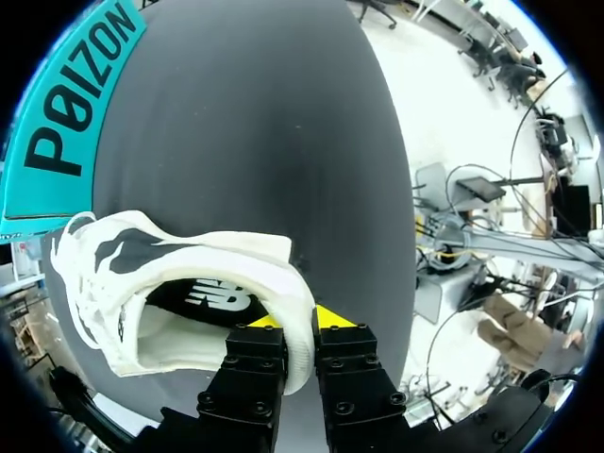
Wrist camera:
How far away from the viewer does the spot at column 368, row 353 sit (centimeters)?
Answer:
Around 7.4 cm.
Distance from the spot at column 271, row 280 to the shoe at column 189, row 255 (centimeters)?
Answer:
~4.5 cm
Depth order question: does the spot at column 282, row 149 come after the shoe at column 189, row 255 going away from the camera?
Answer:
Yes.
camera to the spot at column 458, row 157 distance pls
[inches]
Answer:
It's about 42.1 in away.
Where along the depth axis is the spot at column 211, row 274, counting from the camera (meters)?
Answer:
About 0.092 m.
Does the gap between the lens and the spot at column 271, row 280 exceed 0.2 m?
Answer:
No.
